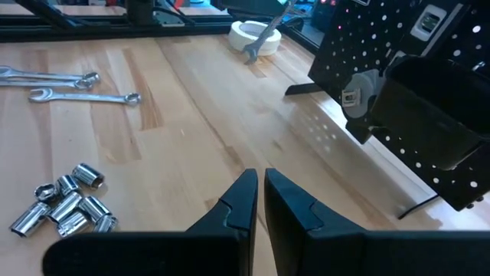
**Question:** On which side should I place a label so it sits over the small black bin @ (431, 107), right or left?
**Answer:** right

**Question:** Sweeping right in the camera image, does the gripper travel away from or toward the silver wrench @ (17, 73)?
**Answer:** away from

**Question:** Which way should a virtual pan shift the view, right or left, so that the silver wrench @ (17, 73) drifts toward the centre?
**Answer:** left

